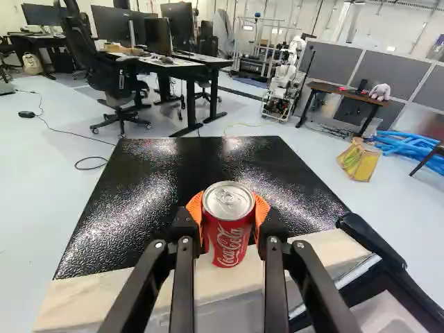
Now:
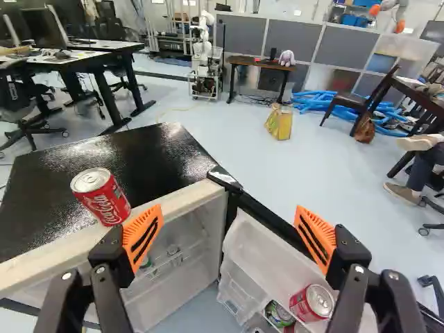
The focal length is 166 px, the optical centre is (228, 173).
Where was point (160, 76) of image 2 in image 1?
[235, 92]
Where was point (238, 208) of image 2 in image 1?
[387, 293]
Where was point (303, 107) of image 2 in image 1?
[389, 148]
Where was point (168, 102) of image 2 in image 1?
[237, 116]
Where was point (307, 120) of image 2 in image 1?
[391, 164]
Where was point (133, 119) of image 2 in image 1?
[204, 126]
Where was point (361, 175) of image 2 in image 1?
out of view
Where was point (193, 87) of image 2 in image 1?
[265, 106]
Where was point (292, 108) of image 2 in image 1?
[373, 147]
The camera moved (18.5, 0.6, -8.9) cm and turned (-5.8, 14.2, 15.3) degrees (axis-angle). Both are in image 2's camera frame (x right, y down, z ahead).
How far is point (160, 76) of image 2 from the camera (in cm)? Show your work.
Match in image 1: (235, 92)
Lens distortion: small
Without the rotation = (235, 92) rotated by (5.8, -14.2, -15.3) degrees = (167, 73)
Disparity in x = 167 - 160 = 7 px, too small to triangulate
Depth by eye ~ 381.0 cm
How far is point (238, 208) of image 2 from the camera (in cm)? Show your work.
Match in image 1: (387, 293)
Lens distortion: too large to triangulate
Depth by eye ~ 40.9 cm
